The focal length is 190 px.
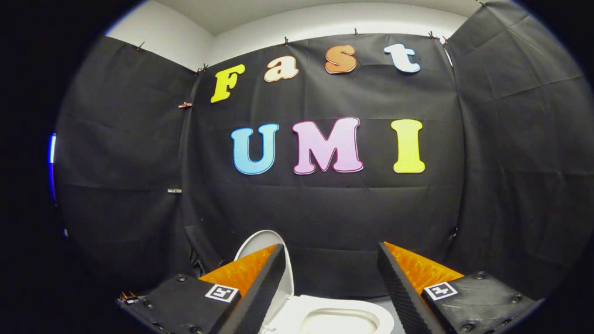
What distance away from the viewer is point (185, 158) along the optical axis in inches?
50.06

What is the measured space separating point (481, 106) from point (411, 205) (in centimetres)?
68.9

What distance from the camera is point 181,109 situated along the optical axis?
1317 mm

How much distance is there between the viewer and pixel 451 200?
699 mm

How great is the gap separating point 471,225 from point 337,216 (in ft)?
2.293

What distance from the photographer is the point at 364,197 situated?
0.848m

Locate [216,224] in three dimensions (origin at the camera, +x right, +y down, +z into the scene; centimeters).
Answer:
(-56.1, 43.0, 116.5)

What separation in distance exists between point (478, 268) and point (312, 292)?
3.167 feet

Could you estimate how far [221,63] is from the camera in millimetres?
1302

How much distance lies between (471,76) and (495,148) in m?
0.473

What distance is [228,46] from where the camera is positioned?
134.7cm

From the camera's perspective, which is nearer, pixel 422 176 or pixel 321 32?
pixel 422 176

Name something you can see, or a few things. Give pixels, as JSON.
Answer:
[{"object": "white toilet", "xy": [333, 326]}, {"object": "seat ring", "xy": [383, 326]}]

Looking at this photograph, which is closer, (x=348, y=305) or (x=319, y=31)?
(x=348, y=305)

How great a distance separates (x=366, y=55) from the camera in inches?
35.15

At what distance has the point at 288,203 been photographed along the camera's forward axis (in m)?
0.982

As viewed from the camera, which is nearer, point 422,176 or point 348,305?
point 348,305

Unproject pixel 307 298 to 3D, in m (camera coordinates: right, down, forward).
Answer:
(0.010, 0.643, 0.636)
